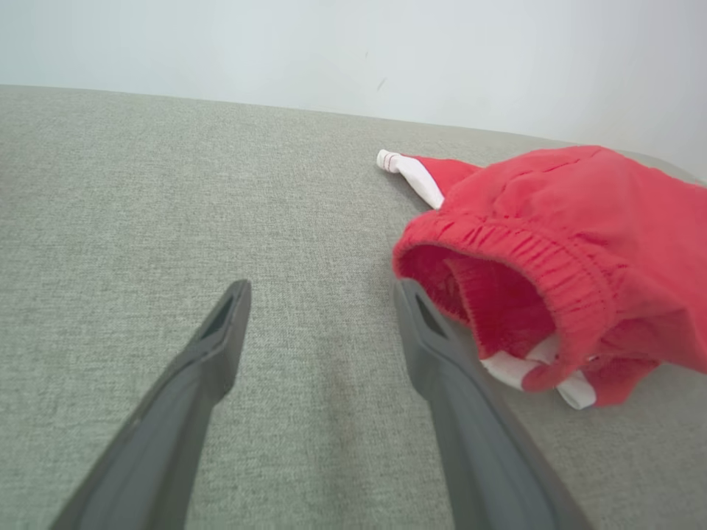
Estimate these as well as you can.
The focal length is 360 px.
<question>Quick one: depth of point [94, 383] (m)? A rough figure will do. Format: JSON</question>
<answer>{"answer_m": 0.12}</answer>
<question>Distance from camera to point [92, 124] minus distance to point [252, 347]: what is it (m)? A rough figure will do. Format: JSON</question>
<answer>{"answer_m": 0.11}</answer>
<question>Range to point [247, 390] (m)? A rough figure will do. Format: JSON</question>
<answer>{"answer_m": 0.14}</answer>
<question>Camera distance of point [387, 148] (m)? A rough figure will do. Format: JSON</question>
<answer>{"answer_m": 0.34}</answer>
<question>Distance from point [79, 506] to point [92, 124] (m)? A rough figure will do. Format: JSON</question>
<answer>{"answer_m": 0.30}</answer>
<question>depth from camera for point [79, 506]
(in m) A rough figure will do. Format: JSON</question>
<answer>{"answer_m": 0.05}</answer>
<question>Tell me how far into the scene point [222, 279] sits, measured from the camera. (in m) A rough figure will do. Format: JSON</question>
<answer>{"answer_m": 0.17}</answer>
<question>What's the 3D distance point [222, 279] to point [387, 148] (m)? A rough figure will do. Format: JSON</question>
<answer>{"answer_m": 0.22}</answer>
